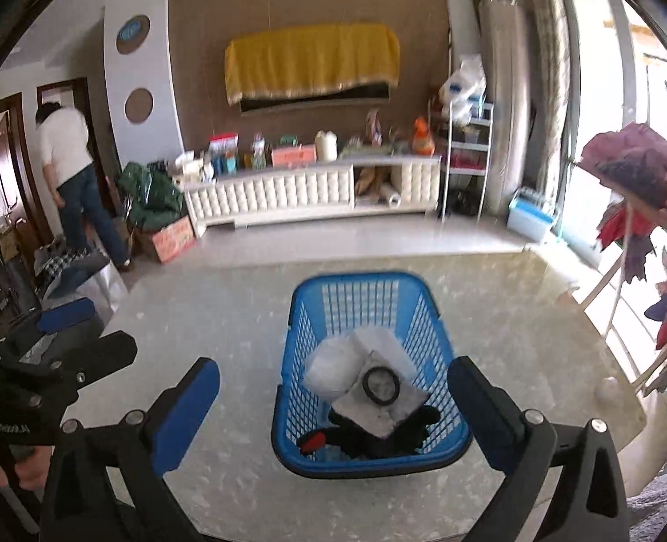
Query: Tell me if the table seen at (226, 333) is nearer to the camera than 100 centimeters. Write 1 for yes and 0 for no.
Result: 1
Query: Need the farther of the grey cloth seen at (387, 411) and the spot at pixel (463, 116) from the camera.
Result: The spot at pixel (463, 116).
Query: How much further from the lens than the spot at pixel (378, 337) is the spot at pixel (129, 185)? Round it.
Result: 106 centimeters.
Query: Check whether the spot at pixel (460, 350) lies at a greater depth than the spot at pixel (315, 139). Write 1 for yes and 0 for no.
Result: 0
Query: distance camera the spot at pixel (367, 396)
Round it.
Result: 27 centimeters.
Query: What is the true 3D distance from the spot at pixel (367, 396) to the grey cloth seen at (387, 411)? Round it.
Result: 3 centimeters.
